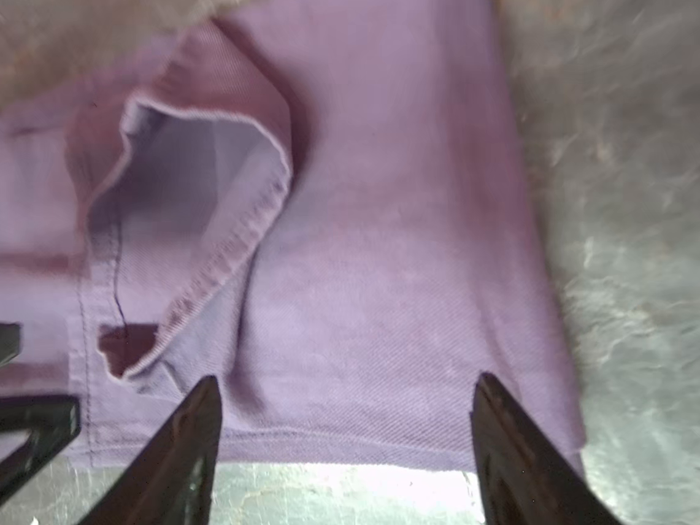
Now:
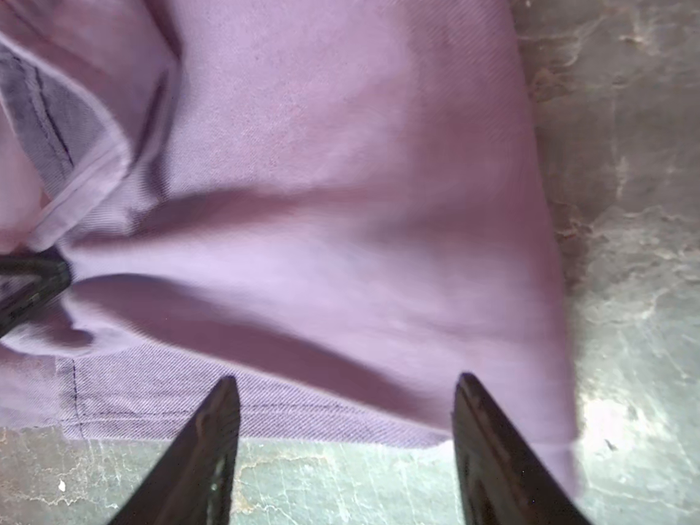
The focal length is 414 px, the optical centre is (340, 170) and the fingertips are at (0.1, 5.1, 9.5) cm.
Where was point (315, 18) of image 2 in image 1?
[365, 109]
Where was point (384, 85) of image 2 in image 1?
[428, 170]
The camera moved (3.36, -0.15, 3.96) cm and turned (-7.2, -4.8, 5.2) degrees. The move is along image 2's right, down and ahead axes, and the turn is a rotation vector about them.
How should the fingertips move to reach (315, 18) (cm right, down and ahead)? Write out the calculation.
Same point in image 1: (365, 109)
Lens distortion: small
With the camera's turn undone = (365, 109) rotated by (7.2, 4.8, -5.2) degrees = (393, 50)
Shift in x = 393 - 315 = 78 px
Pixels from centre = 393 - 340 = 53 px
Depth = (focal length * move right - pixels from centre * move ahead) / shift = (414 * 3.36 - 53 * 3.96) / 78 = (1391.04 - 209.88) / 78 = 1181.16 / 78 = 15.1 cm
Right of the camera: about -0.9 cm
Down from the camera: about -5.2 cm
Offset = (right, down, depth) - fingertips = (-0.9, -5.2, 15.1) - (0.1, 5.1, 9.5) = (-1.0, -10.3, 5.6) cm
Between the fingers? no
